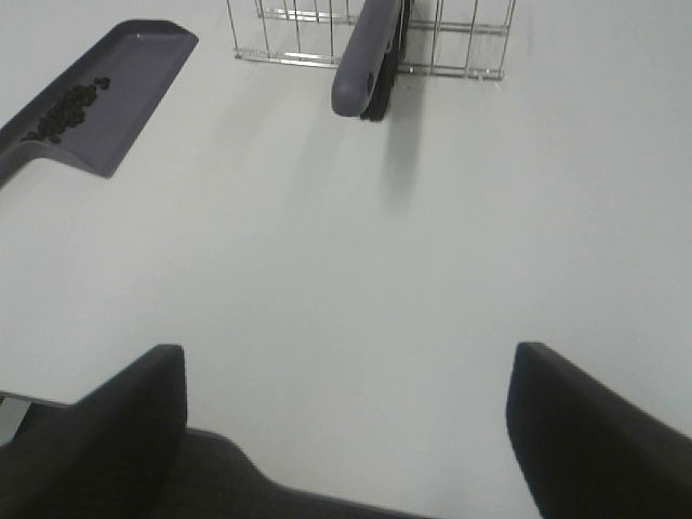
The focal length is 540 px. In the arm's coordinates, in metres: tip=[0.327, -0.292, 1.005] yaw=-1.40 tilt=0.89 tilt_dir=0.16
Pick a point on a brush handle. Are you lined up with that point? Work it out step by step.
Brush handle: at (375, 27)
Where the gripper would land, going straight down: (333, 499)
Gap right in the picture ≈ 0.030 m
Gap up in the picture ≈ 0.317 m
Picture right, in the arm's axes = (cos(yaw), sin(yaw)) = (cos(-1.40), sin(-1.40)) = (0.170, -0.985)
Picture up, in the arm's axes = (-sin(yaw), cos(yaw)) = (0.985, 0.170)
Move = gap right × picture right + gap up × picture up = 0.030 × (0.170, -0.985) + 0.317 × (0.985, 0.170) = (0.317, 0.024) m
New position = tip + move = (0.327, -0.292) + (0.317, 0.024) = (0.644, -0.268) m
Length of the move = √(0.317² + 0.024²) = 0.318 m
Lined up (within 0.02 m)? 0.318 ≥ 0.02, so no
